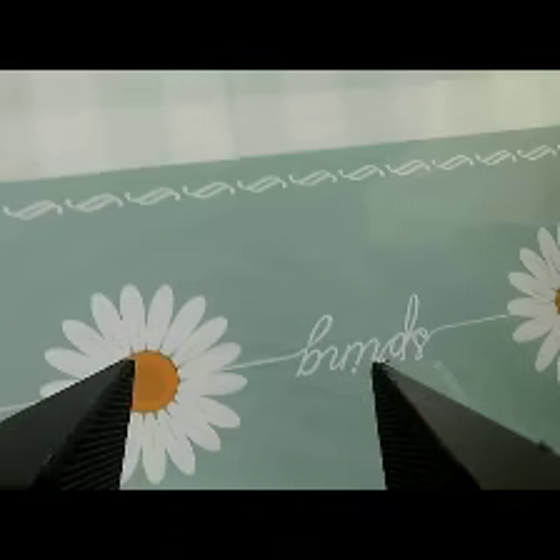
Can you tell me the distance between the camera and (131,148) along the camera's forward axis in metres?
0.360

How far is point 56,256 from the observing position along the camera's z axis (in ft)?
1.135

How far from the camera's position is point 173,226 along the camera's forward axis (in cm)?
36.4

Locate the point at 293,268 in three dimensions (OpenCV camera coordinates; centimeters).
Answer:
(2.1, -1.3, 38.2)

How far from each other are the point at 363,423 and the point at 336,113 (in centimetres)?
20.4

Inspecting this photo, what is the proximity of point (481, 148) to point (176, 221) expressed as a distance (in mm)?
222

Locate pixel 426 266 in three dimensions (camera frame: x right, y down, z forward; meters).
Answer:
(0.112, -0.016, 0.407)

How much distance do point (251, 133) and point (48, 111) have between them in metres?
0.121

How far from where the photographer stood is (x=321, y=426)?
0.380 m

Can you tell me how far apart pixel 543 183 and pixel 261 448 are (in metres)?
0.277

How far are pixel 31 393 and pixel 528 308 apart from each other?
33.4 cm

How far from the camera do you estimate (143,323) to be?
0.356 metres

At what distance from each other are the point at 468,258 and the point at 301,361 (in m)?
0.141

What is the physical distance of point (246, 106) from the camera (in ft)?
1.247

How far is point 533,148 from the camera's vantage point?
434mm

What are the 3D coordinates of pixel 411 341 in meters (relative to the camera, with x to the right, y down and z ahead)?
(0.100, 0.034, 0.400)

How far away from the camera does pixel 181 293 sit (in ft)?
1.190

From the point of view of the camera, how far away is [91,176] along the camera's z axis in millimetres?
354
